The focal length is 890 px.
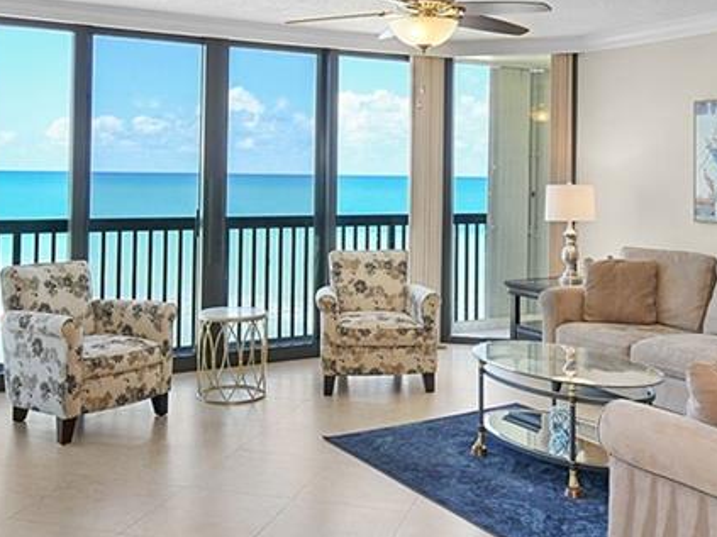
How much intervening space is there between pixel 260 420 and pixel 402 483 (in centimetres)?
124

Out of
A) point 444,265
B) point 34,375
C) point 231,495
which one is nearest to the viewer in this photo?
point 231,495

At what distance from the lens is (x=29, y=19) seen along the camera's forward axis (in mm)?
5610

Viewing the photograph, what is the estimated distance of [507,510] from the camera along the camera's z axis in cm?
391

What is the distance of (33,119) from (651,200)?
434 centimetres

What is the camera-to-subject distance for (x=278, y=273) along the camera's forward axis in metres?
6.88

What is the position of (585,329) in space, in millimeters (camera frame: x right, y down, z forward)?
(1417, 362, 5596)

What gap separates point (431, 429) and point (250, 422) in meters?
1.02

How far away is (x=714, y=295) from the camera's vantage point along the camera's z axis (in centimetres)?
550

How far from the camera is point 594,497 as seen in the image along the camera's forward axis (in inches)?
160

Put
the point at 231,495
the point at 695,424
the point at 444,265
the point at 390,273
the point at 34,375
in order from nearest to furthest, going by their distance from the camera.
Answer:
the point at 695,424, the point at 231,495, the point at 34,375, the point at 390,273, the point at 444,265

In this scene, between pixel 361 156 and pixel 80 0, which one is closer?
pixel 80 0

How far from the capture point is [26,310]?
16.5 feet

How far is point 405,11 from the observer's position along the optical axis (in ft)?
13.0

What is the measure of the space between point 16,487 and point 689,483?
9.45 ft

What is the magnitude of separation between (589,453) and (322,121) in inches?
134

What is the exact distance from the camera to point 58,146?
19.5 ft

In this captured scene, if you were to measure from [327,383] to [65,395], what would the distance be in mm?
1685

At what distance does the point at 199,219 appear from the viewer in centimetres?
640

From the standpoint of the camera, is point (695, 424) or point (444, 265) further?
point (444, 265)

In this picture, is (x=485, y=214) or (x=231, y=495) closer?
(x=231, y=495)

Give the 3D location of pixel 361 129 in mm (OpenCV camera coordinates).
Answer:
(31, -1125, 7052)

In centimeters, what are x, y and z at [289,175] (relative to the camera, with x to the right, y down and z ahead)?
(-52, -72, 675)
